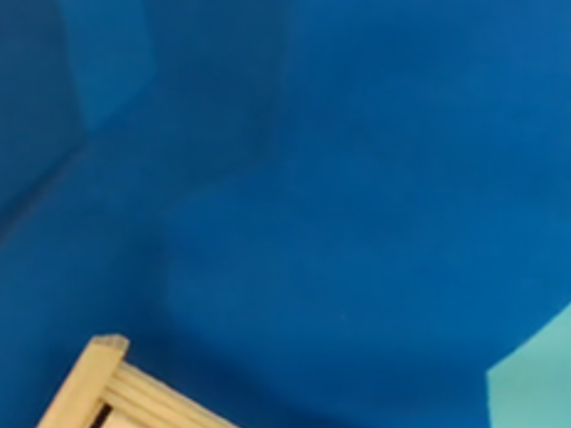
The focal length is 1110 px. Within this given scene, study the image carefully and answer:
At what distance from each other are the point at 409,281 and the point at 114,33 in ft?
0.293

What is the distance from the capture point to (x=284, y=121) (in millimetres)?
257

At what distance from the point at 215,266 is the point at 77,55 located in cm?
5.8

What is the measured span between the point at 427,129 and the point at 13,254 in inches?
3.99

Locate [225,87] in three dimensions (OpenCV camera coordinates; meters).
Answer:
(-0.014, -0.029, 0.255)

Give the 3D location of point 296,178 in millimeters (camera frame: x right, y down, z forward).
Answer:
(3, -8, 260)

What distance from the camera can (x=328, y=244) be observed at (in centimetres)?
26.3

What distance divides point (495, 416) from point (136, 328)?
91 millimetres

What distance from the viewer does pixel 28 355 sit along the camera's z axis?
0.268m

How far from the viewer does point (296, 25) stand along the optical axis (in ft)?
0.830

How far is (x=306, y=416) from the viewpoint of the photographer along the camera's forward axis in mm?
272

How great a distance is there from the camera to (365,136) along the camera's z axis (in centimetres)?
25.8

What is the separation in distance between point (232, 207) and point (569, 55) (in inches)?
3.27

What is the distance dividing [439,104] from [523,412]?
0.079 meters

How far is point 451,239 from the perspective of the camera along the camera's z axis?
0.263 metres

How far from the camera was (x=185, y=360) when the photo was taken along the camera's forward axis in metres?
0.268

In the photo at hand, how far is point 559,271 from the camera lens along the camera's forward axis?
26.5 cm

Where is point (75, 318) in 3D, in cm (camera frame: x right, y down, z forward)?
(-5.1, 2.5, 26.6)
